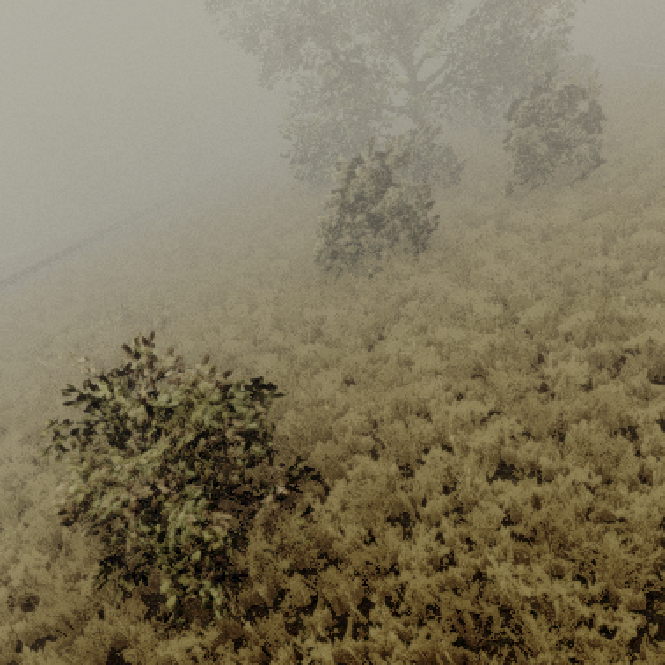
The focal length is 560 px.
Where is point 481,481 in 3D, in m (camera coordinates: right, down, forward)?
(1.77, 1.81, 6.81)

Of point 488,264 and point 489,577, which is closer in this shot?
point 489,577

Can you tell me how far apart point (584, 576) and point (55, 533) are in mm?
7415

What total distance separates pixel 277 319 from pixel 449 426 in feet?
22.8

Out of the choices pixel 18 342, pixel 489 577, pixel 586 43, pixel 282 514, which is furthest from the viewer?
pixel 586 43

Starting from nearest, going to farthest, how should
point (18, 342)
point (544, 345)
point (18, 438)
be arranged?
point (544, 345) < point (18, 438) < point (18, 342)

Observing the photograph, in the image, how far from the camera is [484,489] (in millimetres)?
6782

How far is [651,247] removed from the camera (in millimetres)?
12124

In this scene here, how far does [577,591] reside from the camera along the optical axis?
4.98m

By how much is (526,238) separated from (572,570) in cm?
1038

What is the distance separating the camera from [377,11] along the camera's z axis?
869 inches

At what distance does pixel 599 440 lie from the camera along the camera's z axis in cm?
667

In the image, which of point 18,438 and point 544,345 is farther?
point 18,438

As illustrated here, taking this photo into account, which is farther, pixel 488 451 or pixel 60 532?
pixel 60 532

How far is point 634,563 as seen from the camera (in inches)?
203

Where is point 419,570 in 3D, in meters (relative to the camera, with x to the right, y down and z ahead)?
(0.92, 2.57, 5.91)

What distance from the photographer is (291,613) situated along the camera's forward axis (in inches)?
235

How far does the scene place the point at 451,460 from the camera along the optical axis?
24.8ft

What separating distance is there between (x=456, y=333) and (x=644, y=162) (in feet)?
36.8

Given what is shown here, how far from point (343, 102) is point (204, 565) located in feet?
66.1

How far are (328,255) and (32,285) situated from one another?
2168 cm

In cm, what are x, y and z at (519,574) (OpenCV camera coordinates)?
(176, 231, 532)
